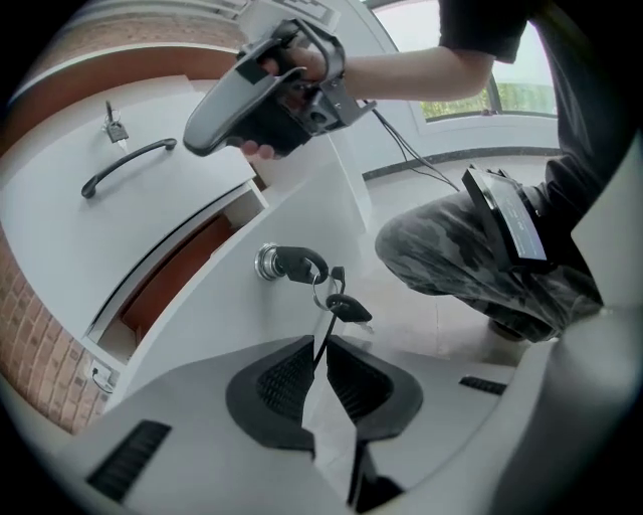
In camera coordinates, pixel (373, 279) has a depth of 0.586 metres.
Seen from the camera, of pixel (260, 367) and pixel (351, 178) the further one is pixel (351, 178).
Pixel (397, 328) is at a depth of 0.406 metres.
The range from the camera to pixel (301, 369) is 0.082 metres.
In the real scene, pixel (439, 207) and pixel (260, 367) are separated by 0.270 metres, point to point.
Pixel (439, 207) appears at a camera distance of 0.185 metres.
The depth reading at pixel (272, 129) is 0.105 metres.
